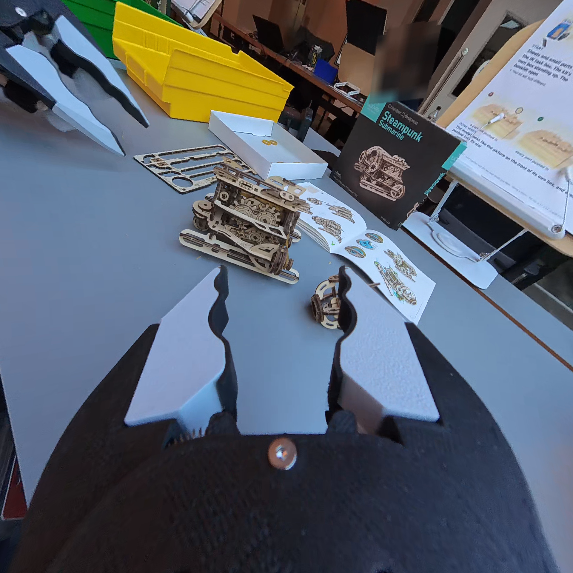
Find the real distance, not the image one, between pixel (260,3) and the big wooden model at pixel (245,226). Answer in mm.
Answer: 7476
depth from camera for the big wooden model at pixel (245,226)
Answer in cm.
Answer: 24.4
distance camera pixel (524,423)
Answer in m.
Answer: 0.267
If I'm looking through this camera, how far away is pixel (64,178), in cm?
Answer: 25.3
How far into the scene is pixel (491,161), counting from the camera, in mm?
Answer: 402
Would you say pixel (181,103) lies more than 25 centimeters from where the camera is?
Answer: yes
